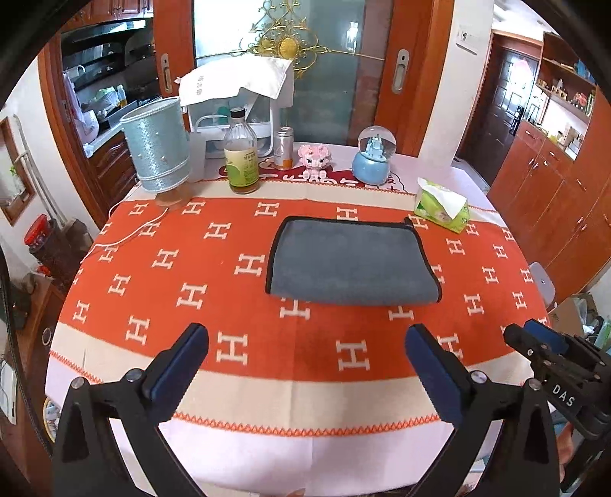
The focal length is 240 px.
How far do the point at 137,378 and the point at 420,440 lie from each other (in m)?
0.354

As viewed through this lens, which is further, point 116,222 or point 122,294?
point 116,222

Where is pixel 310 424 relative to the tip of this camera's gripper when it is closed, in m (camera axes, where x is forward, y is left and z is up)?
(0.121, -0.009, -0.180)

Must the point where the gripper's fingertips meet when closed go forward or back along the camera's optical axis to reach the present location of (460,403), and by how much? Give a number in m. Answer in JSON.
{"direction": "back", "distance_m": 0.074}

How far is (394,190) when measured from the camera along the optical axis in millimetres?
574

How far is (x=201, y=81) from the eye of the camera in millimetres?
440

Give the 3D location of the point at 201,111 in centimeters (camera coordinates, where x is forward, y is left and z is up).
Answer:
(51.2, 28.4, 41.0)

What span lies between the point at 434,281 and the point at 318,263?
210mm

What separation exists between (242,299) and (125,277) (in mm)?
257

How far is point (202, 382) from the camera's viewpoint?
275mm

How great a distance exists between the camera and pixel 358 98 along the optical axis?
63.8 centimetres

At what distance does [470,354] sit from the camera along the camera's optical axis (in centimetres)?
30.8

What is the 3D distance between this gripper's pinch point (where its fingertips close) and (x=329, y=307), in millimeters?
238

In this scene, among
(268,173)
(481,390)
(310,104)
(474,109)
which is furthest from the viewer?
(474,109)

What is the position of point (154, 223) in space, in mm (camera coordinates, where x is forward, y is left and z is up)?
(457, 343, 81)

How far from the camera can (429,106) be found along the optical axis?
58.2 cm

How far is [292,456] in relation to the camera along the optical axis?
22.2cm

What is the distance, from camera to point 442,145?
0.690 metres

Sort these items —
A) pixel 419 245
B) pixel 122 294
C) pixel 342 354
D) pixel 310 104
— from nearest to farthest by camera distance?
pixel 342 354 < pixel 122 294 < pixel 419 245 < pixel 310 104

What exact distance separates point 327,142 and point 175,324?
769 millimetres

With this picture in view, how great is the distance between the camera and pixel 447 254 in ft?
1.462

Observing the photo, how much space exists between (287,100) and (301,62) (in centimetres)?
13.9

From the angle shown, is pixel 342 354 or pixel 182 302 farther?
pixel 182 302

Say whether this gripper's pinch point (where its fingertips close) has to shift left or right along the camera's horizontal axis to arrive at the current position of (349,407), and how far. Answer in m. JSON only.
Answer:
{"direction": "right", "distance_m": 0.061}

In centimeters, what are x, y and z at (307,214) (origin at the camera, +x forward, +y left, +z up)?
(49.1, -0.8, 9.4)

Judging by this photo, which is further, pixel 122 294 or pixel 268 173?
pixel 268 173

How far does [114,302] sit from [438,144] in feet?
3.458
